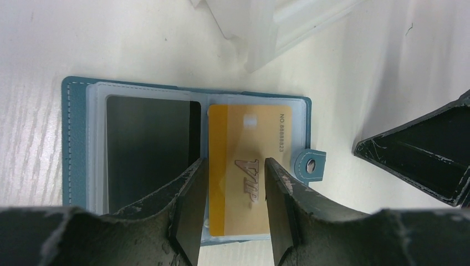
- How far should you strafe to line up with the gold-yellow card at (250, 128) in inches?
- right by 0.4 inches
- What's the distance to the gold-yellow card from the camera position in inches?
- 6.2 inches
